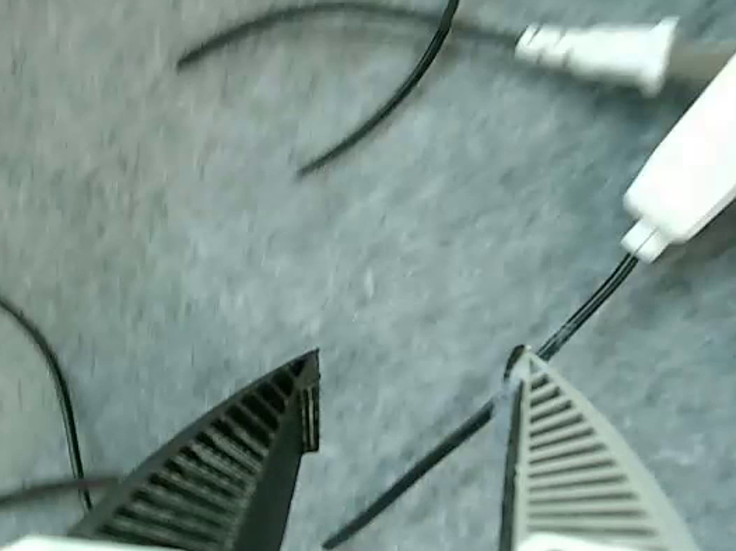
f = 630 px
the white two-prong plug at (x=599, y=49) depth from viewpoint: 17.7 centimetres
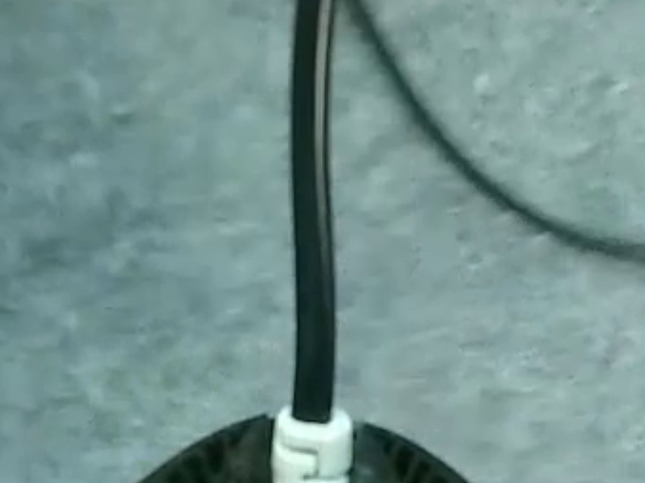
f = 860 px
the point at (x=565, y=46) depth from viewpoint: 17.2 centimetres
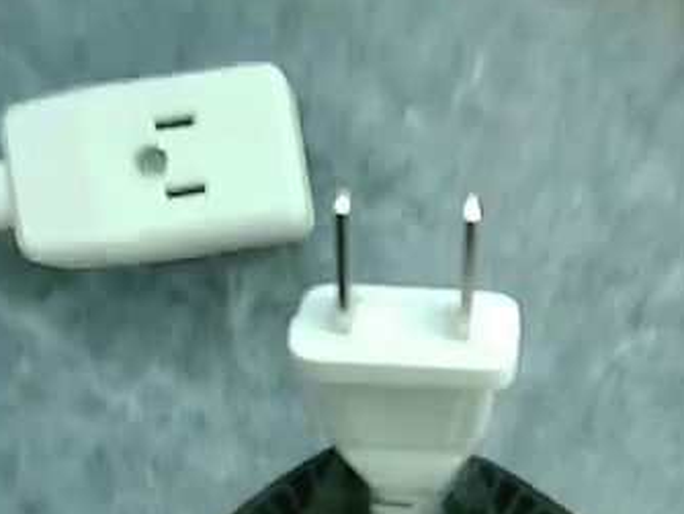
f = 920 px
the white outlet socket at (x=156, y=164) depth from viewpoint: 16.3 centimetres
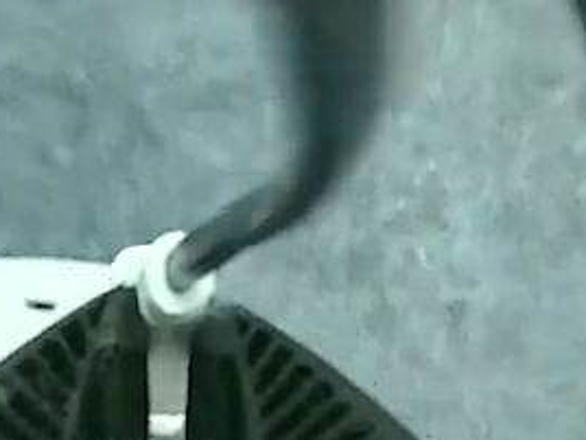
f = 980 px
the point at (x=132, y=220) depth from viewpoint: 20.3 centimetres
